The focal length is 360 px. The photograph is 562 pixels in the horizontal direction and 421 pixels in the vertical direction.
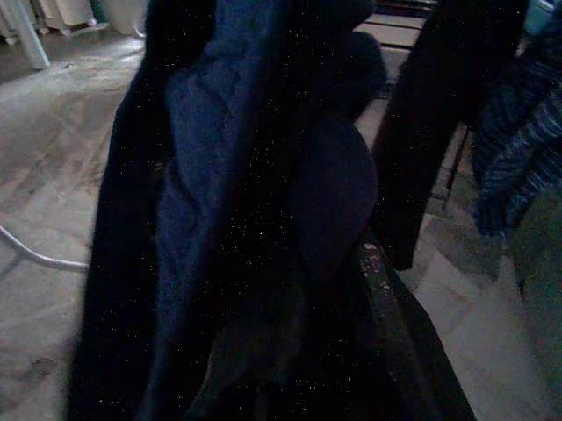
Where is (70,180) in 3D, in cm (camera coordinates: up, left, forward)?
(7.9, 66.5, 111.1)

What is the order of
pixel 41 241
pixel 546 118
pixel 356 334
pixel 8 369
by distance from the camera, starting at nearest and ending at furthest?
pixel 356 334 < pixel 546 118 < pixel 8 369 < pixel 41 241

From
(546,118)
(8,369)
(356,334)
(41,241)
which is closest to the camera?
(356,334)

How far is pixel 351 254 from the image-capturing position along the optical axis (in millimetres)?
63

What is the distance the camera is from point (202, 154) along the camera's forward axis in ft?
0.238

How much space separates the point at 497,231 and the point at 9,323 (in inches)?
39.36

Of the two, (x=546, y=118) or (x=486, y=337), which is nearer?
(x=546, y=118)

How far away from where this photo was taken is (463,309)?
2.888 ft

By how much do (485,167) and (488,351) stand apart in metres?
0.484

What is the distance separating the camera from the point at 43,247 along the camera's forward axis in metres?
0.915

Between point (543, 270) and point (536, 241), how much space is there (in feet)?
0.252

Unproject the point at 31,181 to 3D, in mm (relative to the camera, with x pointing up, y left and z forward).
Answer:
(72, 778, 1093)

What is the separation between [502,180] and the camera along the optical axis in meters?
0.557

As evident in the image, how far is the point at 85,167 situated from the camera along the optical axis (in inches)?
45.77

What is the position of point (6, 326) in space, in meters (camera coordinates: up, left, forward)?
(-0.264, 0.595, 0.762)

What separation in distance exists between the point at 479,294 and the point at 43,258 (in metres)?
1.106

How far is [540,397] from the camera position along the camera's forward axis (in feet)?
2.499

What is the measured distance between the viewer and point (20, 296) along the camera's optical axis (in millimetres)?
807

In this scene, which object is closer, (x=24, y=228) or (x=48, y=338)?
(x=48, y=338)

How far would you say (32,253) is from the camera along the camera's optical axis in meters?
0.877

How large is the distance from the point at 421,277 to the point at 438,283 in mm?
44

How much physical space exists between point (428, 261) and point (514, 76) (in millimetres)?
555

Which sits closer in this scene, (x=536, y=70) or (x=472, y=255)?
(x=536, y=70)
